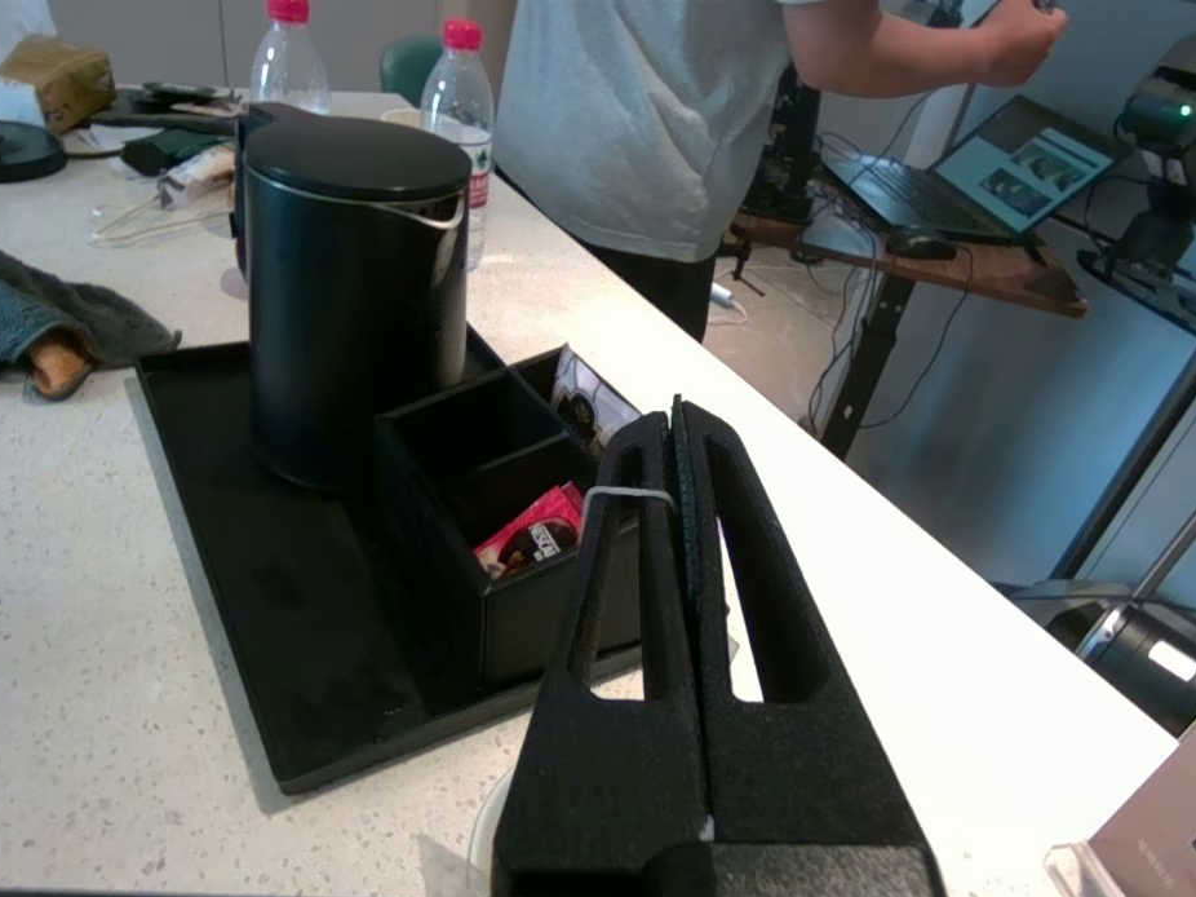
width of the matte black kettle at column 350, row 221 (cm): 11.5
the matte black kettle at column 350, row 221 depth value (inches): 16.1
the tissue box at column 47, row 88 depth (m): 0.847
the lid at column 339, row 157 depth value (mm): 435
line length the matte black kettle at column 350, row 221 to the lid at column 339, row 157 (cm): 5.0
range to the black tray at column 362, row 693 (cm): 38.9
